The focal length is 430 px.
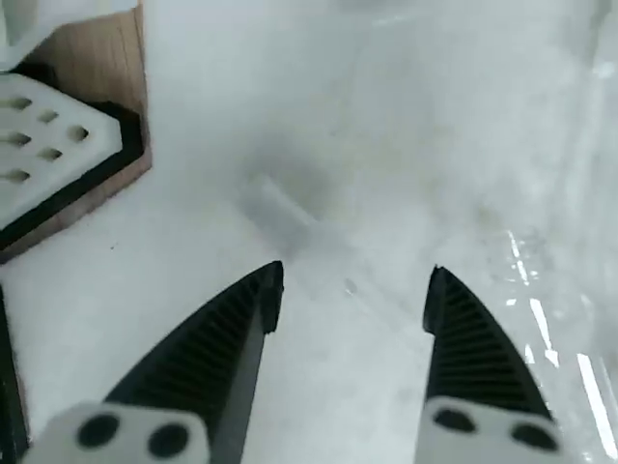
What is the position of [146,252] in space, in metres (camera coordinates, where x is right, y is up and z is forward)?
(-0.062, -0.007, 0.157)

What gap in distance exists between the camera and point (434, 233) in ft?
0.561

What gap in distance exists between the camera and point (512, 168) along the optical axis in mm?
174

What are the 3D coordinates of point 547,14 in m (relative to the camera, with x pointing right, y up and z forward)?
(0.090, 0.085, 0.171)

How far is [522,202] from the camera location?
17.5 centimetres

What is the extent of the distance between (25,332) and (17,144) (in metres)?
0.065

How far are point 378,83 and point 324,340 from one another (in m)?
0.100

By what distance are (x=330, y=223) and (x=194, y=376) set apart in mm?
88

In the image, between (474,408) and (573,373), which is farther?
(573,373)

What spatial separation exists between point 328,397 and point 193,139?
110mm

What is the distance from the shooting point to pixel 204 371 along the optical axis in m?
0.091

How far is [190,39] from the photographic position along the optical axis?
15.6 cm

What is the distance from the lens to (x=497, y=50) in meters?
0.170

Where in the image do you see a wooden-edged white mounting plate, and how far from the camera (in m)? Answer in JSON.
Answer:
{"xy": [48, 135], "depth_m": 0.134}

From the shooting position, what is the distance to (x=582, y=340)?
0.602 feet

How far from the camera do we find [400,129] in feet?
0.548

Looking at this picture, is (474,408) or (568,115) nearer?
(474,408)
